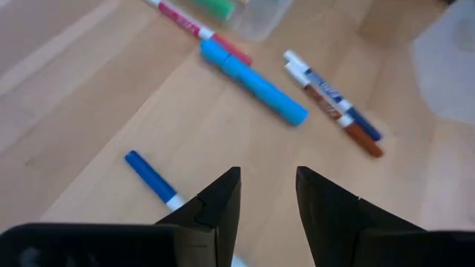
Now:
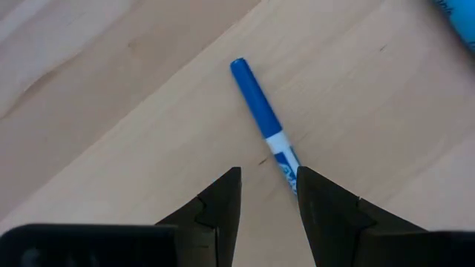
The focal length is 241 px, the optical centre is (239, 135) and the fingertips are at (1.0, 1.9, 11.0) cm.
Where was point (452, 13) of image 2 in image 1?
[255, 93]
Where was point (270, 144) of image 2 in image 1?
[170, 206]
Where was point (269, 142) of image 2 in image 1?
[169, 204]
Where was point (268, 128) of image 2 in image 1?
[165, 195]
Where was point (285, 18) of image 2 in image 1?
[159, 117]
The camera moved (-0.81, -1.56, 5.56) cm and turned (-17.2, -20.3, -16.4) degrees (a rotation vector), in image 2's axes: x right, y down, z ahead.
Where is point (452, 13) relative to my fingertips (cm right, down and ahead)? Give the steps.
Match in image 1: (255, 93)
Lens distortion: small
Without the rotation = (255, 93) rotated by (17.2, 20.3, 16.4) degrees = (380, 25)
Parallax in x = 380 - 452 = -72 px
Pixels from centre = 380 - 239 = 141 px
Depth = (focal length * move right - pixels from centre * move ahead) / parallax = (241 * (-0.81) - 141 * 5.56) / (-72) = (-195.21 - 783.96) / (-72) = -979.17 / (-72) = 13.6 cm
Right of the camera = (x - centre x) * depth / focal length = (452 - 239) * 13.6 / 241 = 12.0 cm
Down from the camera = (y - centre y) * depth / focal length = (13 - 135) * 13.6 / 241 = -6.9 cm
Offset = (right, down, depth) - fingertips = (12.0, -6.9, 13.6) - (1.0, 1.9, 11.0) = (11.0, -8.8, 2.6) cm
Would closing now pinch that exact spot? no
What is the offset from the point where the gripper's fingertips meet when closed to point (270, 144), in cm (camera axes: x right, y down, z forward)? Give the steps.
Match in image 1: (170, 206)
Lens distortion: small
Without the rotation = (170, 206) rotated by (17.2, 20.3, 16.4) degrees = (252, 122)
Parallax in y = 122 - 144 = -22 px
Pixels from centre = 122 - 135 = -13 px
Depth = (focal length * move down - pixels from centre * move ahead) / parallax = (241 * (-1.56) - (-13) * 5.56) / (-22) = (-375.96 - (-72.28)) / (-22) = -303.68 / (-22) = 13.8 cm
Right of the camera = (x - centre x) * depth / focal length = (270 - 239) * 13.8 / 241 = 1.8 cm
Down from the camera = (y - centre y) * depth / focal length = (144 - 135) * 13.8 / 241 = 0.5 cm
Offset = (right, down, depth) - fingertips = (1.8, 0.5, 13.8) - (1.0, 1.9, 11.0) = (0.8, -1.4, 2.8) cm
Would closing now pinch that exact spot? no
